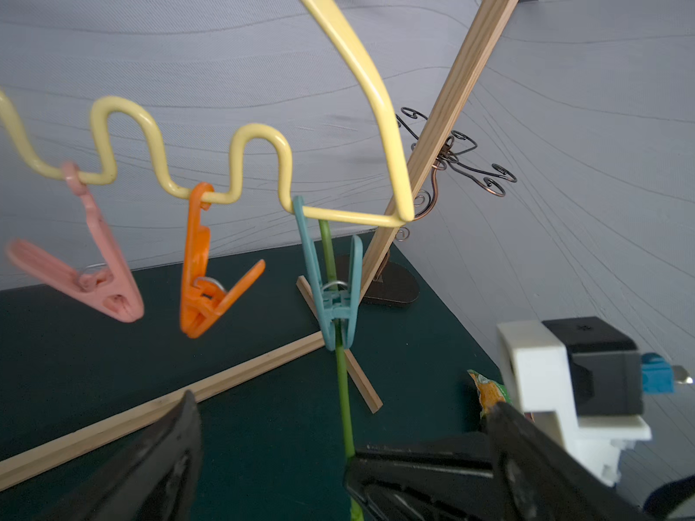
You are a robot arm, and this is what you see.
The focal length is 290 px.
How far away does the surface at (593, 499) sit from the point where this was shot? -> Estimated at 6.2 centimeters.
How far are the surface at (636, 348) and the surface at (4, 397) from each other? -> Close to 57.8 centimeters.
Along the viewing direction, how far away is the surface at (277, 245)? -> Looks like 67.9 centimeters.
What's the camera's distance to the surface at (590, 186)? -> It's 50.3 centimeters away.
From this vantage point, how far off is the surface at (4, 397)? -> Approximately 34.5 centimeters.
